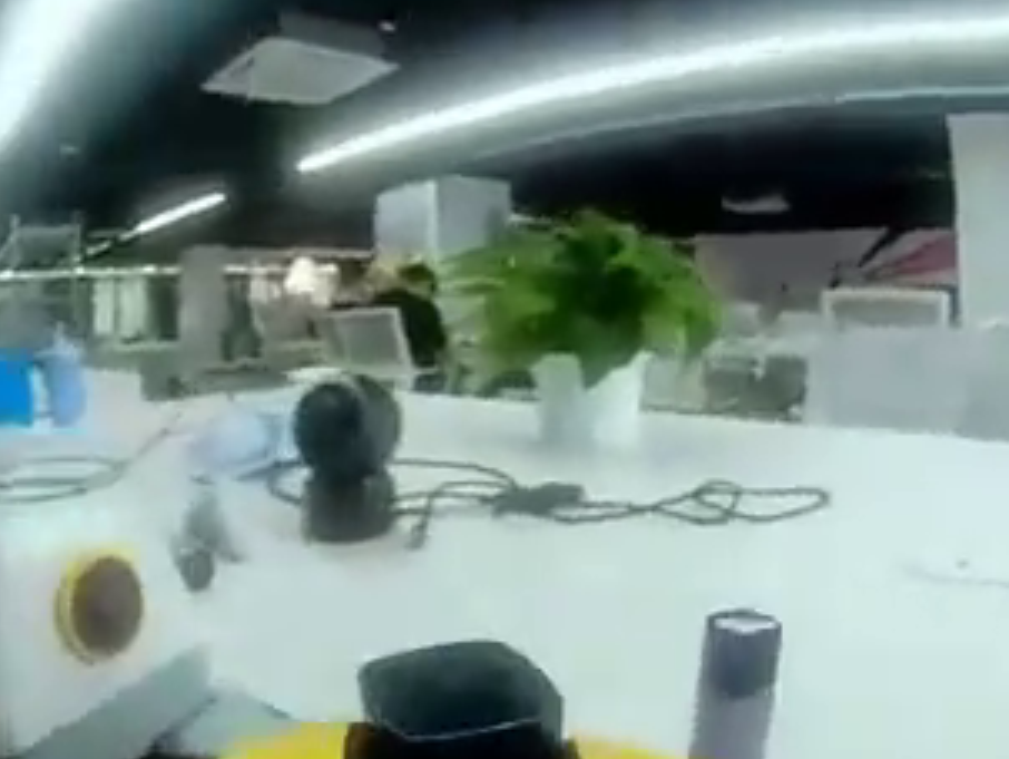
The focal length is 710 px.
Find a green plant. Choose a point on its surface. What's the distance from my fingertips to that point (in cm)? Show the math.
Where the fingertips would meet: pixel (552, 685), depth ≈ 12.8 cm
Green plant: pixel (589, 289), depth ≈ 84.2 cm
Forward = object depth − fingertip depth = 84.2 − 12.8 = 71.4 cm
Right of the fingertips ≈ 10.4 cm
Down from the fingertips ≈ -18.5 cm
Total distance = √(forward² + right² + down²) = √(71.4² + 10.4² + (-18.5)²) = 74.5 cm
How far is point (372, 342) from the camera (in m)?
3.395
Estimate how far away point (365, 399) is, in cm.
57.8
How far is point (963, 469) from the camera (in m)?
0.737
